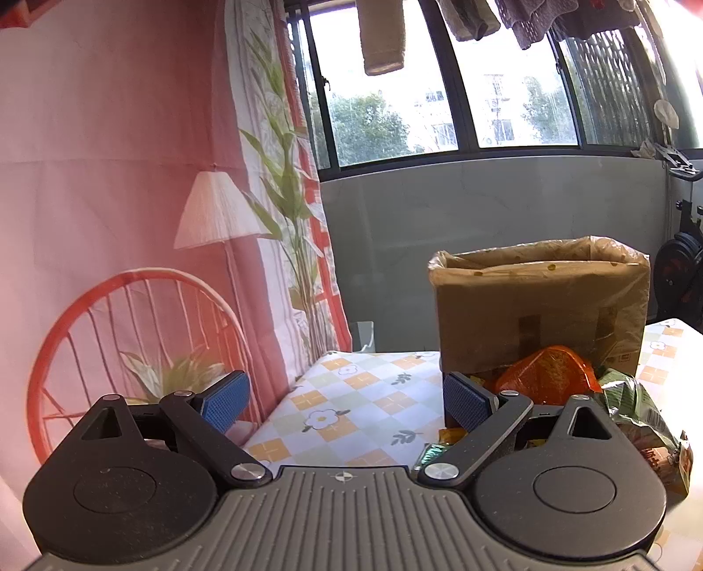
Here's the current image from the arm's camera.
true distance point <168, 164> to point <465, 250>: 1428 millimeters.
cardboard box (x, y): <541, 303>
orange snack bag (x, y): <548, 381>
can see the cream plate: False.
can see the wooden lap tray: False.
